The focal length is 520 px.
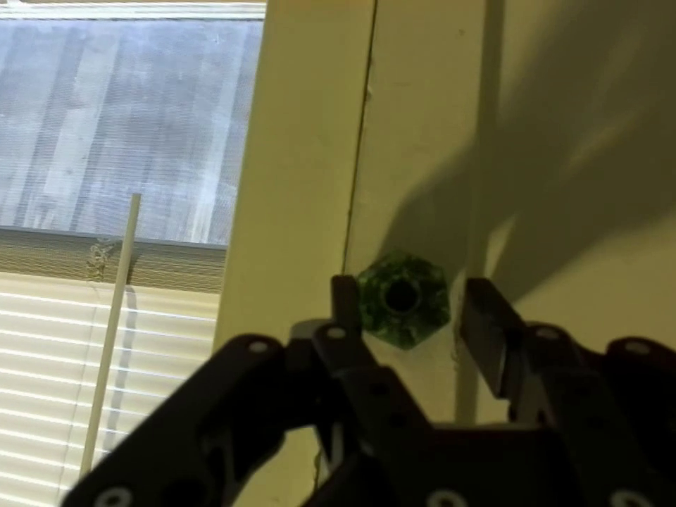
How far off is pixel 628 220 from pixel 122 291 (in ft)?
1.551

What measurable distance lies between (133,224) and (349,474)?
1.658 ft

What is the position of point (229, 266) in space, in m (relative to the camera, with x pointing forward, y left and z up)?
(0.194, 0.041, -0.005)

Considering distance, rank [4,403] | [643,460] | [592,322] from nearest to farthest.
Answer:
[643,460] → [592,322] → [4,403]

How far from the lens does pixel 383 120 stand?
0.634ft

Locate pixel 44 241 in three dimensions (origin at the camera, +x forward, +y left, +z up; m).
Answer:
(0.557, 0.324, 0.014)

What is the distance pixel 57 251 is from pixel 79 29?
31.2cm

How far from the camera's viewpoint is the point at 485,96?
0.623 ft

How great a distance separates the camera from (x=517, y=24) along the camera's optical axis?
19.4cm

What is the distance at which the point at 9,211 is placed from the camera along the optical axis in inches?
24.25

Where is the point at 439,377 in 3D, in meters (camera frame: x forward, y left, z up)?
(0.173, -0.034, -0.041)

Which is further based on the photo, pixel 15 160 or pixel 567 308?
pixel 15 160

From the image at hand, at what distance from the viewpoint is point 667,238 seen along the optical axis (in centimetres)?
17.4

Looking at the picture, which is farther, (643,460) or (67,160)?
(67,160)

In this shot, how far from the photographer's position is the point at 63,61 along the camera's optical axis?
0.653 m

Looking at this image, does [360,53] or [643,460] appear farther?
[360,53]

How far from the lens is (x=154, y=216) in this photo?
583 millimetres

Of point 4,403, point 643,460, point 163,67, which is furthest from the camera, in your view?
point 163,67

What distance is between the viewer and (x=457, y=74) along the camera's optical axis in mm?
192

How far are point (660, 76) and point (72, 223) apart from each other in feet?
1.943

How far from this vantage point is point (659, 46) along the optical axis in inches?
7.34

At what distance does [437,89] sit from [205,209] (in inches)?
16.93

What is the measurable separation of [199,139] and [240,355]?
20.94 inches
